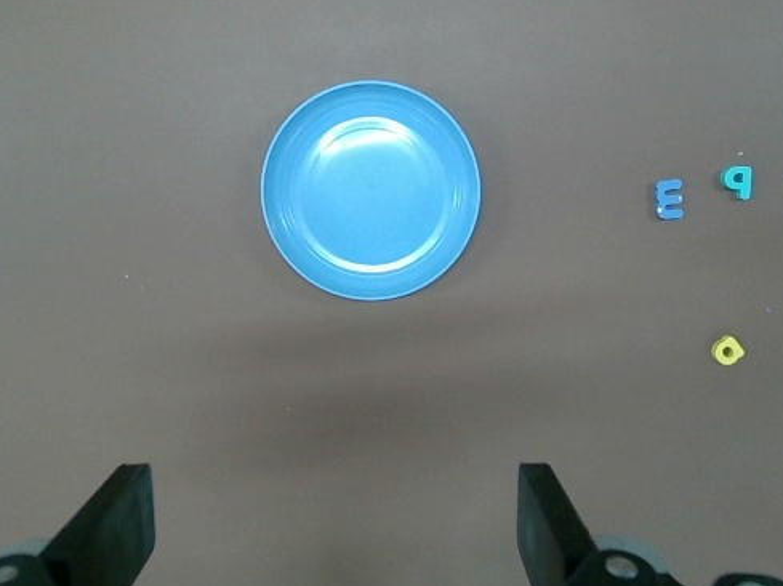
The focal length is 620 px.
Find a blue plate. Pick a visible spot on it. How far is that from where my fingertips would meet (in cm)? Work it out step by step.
Where the fingertips would meet: at (337, 478), depth ≈ 16.4 cm
Blue plate: at (369, 176), depth ≈ 57.4 cm
Ahead = object depth − fingertip depth = 57.4 − 16.4 = 41.0 cm
Right of the fingertips ≈ 0.4 cm
Down from the fingertips ≈ -12.4 cm
Total distance = √(ahead² + right² + down²) = √(41.0² + 0.4² + (-12.4)²) = 42.8 cm
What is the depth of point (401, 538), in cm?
62.0
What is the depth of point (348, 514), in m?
0.617
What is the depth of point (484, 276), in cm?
59.2
